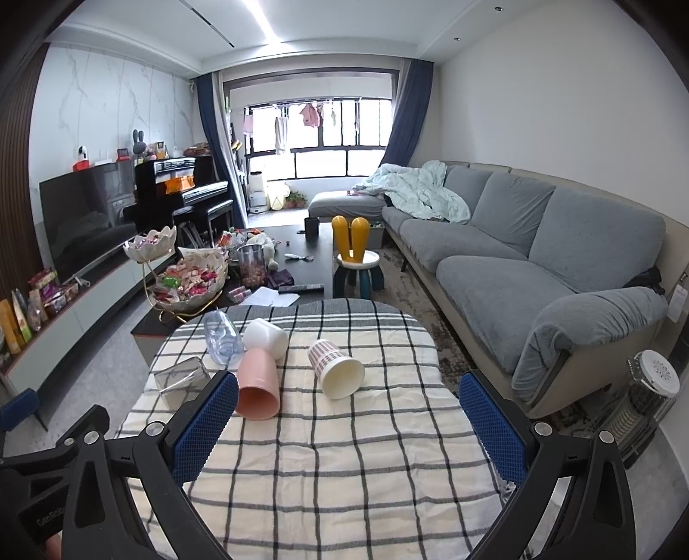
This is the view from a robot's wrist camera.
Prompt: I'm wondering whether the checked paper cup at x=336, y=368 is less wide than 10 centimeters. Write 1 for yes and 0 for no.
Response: 1

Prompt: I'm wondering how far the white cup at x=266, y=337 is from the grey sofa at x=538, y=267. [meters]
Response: 1.321 meters

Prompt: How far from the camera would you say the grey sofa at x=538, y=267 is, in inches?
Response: 43.5 inches

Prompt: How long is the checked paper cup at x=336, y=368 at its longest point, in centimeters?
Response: 10.1 centimeters

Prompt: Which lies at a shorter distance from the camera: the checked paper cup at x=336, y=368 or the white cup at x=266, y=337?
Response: The checked paper cup

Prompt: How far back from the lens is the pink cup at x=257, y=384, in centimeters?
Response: 33.4 centimeters

